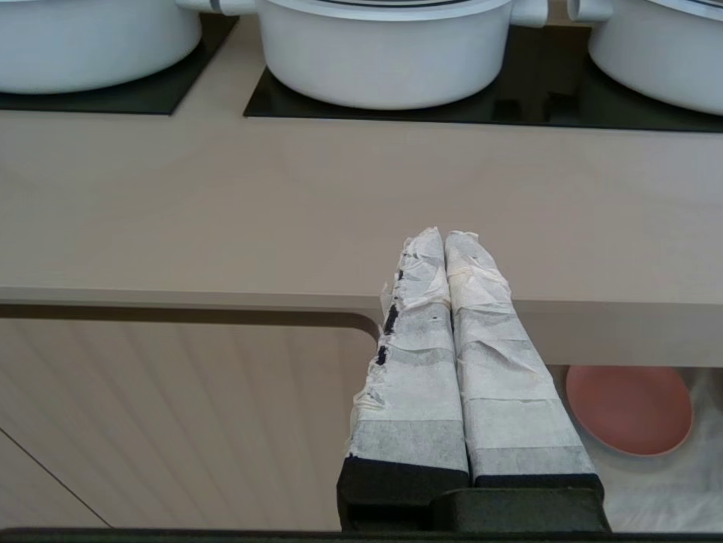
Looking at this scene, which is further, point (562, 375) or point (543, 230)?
point (562, 375)

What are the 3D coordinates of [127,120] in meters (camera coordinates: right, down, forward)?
(-0.260, -0.169, 0.575)

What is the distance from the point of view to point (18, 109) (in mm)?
594

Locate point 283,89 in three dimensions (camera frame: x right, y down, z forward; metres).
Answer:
(-0.094, -0.225, 0.619)

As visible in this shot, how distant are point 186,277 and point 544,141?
394mm

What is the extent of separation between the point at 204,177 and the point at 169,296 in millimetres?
152

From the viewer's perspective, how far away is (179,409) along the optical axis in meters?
0.501

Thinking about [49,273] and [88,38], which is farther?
[88,38]

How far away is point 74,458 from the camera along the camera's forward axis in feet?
1.964

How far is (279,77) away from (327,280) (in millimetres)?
343

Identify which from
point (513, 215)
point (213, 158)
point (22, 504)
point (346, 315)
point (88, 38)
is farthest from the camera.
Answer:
point (22, 504)

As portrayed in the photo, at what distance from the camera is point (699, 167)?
0.492 m

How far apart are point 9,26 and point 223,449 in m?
0.503

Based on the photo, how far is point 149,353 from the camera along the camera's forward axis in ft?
1.427

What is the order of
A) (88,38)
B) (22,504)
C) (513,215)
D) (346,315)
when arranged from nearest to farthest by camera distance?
(346,315)
(513,215)
(88,38)
(22,504)

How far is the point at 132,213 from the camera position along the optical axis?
1.504 ft

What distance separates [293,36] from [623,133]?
15.34 inches

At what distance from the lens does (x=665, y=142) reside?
526 mm

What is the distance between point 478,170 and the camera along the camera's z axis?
1.615ft

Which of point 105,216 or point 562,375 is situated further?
point 562,375

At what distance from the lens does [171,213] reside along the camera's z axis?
457mm

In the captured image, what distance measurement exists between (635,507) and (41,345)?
776 mm

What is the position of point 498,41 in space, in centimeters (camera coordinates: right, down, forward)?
(16.4, -27.4, 57.4)
